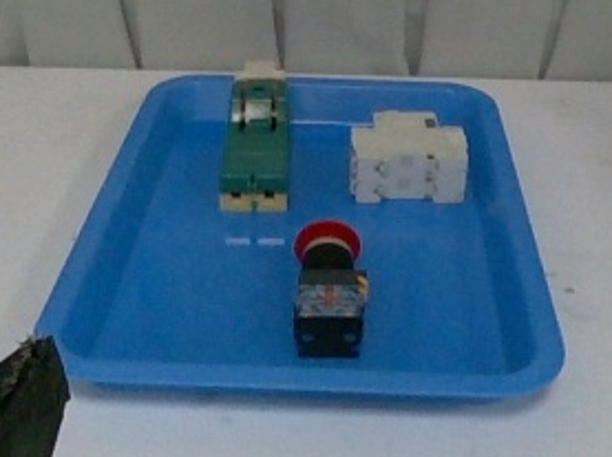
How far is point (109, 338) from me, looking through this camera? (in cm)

49.8cm

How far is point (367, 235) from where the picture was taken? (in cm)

57.9cm

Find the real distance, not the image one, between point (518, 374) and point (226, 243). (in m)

0.212m

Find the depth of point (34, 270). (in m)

0.547m

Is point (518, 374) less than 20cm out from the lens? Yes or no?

No

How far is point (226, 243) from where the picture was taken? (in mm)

571mm

